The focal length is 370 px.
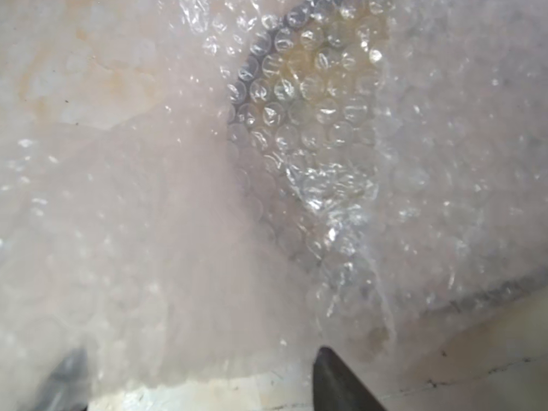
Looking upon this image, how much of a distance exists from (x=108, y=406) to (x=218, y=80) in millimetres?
166

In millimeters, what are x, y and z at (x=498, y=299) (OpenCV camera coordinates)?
(80, 31, 164)

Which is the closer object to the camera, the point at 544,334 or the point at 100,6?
the point at 544,334

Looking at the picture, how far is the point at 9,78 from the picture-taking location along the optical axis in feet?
0.75

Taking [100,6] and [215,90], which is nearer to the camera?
[215,90]

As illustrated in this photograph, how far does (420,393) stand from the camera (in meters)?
0.16

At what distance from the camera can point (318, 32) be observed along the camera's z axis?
20.3 centimetres

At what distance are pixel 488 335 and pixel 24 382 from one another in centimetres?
20.8

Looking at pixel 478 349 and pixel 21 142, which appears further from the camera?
pixel 21 142

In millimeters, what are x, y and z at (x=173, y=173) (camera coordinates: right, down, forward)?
(-55, -16, 192)

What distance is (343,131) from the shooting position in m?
0.19

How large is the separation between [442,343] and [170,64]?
18.8cm

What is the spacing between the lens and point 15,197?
20.3 cm

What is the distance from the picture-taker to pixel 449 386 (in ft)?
0.53

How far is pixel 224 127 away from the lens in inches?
7.71

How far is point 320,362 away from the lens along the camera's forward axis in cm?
10.6

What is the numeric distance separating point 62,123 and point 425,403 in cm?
22.9

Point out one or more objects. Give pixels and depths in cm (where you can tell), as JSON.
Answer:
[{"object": "bubble wrap", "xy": [463, 10]}, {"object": "dinner plate", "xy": [308, 69], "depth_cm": 19.9}]
